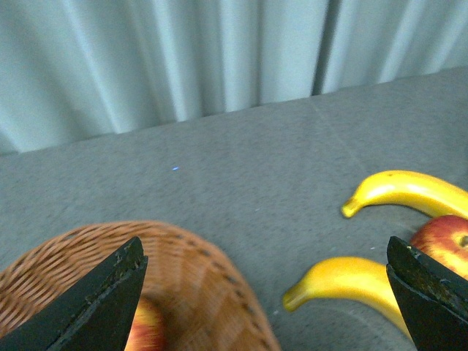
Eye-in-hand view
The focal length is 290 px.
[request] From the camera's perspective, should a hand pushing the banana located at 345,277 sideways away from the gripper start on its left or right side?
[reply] left
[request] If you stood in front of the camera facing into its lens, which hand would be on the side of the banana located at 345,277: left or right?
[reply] left
